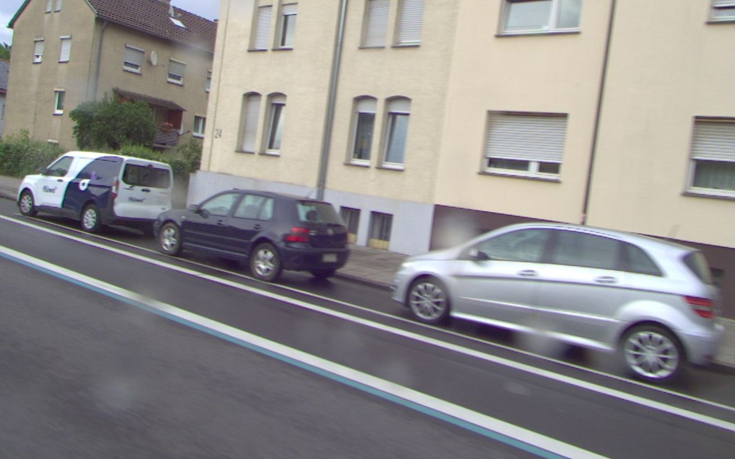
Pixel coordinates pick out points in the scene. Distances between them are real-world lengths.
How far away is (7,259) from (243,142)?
1102 centimetres

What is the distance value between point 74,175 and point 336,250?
24.0 feet

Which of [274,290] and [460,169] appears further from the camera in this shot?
[460,169]

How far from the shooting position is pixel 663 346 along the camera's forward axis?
6.44 meters

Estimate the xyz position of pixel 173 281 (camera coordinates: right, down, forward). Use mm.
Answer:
(-2853, 726, 8443)

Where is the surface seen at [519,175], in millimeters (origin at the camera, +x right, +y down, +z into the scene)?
(3541, -1218, 13476)

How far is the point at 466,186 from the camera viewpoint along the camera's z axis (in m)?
14.0

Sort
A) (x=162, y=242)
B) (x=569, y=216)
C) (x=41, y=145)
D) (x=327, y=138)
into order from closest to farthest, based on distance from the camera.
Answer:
(x=162, y=242) < (x=569, y=216) < (x=327, y=138) < (x=41, y=145)

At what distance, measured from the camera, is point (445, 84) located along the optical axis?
47.1 ft

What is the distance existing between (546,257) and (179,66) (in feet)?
98.5

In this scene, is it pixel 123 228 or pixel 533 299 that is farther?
pixel 123 228

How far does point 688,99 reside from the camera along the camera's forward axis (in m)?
11.1

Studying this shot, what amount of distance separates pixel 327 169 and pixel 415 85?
11.5 ft

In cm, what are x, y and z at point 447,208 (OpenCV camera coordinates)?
(198, -50, 1430)

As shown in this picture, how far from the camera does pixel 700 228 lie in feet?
36.2

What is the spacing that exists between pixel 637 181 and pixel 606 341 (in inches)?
235

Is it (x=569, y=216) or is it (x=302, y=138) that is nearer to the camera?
(x=569, y=216)

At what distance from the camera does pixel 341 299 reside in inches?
354

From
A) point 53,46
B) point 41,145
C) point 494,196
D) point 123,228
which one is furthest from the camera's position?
point 53,46

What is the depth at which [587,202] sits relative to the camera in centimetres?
1230

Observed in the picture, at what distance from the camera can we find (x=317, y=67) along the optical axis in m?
16.6

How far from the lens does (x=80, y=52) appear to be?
2880cm

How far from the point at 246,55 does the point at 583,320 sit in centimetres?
1464
